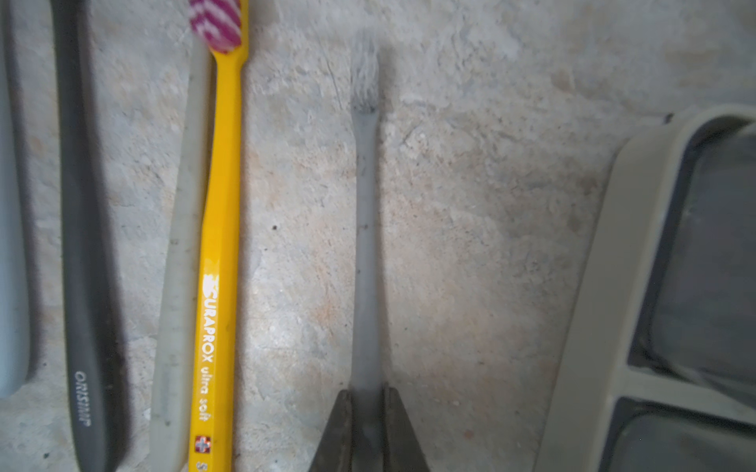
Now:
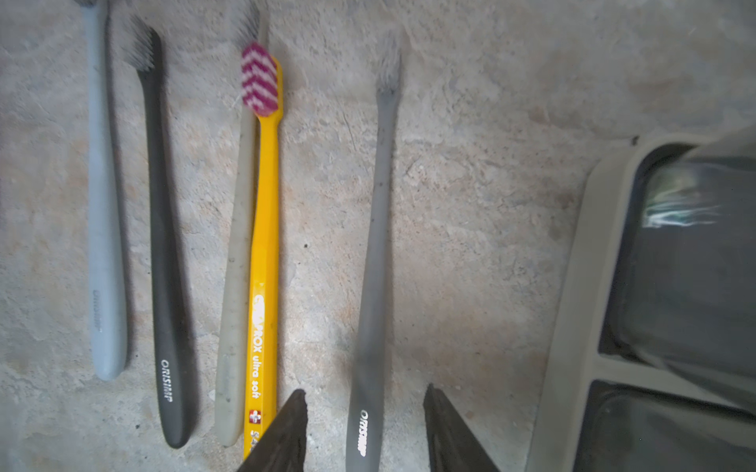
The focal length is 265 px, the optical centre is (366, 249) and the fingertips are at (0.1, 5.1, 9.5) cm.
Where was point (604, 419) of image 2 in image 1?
[628, 441]
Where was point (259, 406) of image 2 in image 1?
[208, 431]
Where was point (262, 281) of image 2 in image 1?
[213, 271]
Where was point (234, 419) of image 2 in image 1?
[175, 447]
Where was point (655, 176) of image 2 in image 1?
[703, 156]
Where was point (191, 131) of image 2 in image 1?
[122, 69]
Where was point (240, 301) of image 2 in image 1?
[186, 296]
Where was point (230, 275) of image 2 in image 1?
[173, 262]
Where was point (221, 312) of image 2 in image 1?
[161, 310]
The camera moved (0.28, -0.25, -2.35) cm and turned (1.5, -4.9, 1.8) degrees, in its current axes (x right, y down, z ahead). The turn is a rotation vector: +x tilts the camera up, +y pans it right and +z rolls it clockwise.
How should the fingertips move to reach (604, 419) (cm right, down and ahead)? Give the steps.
In image 1: (628, 441)
Lens distortion: small
Without the rotation = (628, 441) rotated by (-1.5, 4.9, -1.8) degrees = (690, 462)
Shift in x = 690 - 604 = 86 px
Pixels from centre = 690 - 366 = 324 px
Depth = (focal length * move right - pixels from centre * move ahead) / shift = (265 * 0.28 - 324 * (-2.35)) / 86 = (74.2 - (-761.4)) / 86 = 835.6 / 86 = 9.7 cm
Right of the camera ~ 8.8 cm
Down from the camera ~ 5.8 cm
Offset = (right, down, depth) - fingertips = (8.8, 5.8, 9.7) - (0.1, 5.1, 9.5) = (8.7, 0.7, 0.2) cm
Between the fingers? no
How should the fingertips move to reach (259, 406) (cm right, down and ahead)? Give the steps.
In image 1: (208, 431)
Lens distortion: small
Without the rotation = (208, 431) rotated by (-1.5, 4.9, -1.8) degrees = (240, 437)
Shift in y = 437 - 406 = 31 px
Pixels from centre = 437 - 249 = 188 px
Depth = (focal length * move down - pixels from centre * move ahead) / shift = (265 * (-0.25) - 188 * (-2.35)) / 31 = (-66.25 - (-441.8)) / 31 = 375.55 / 31 = 12.1 cm
Right of the camera ~ -4.9 cm
Down from the camera ~ 6.7 cm
Offset = (right, down, depth) - fingertips = (-4.9, 6.7, 12.1) - (0.1, 5.1, 9.5) = (-5.0, 1.6, 2.6) cm
Between the fingers? no
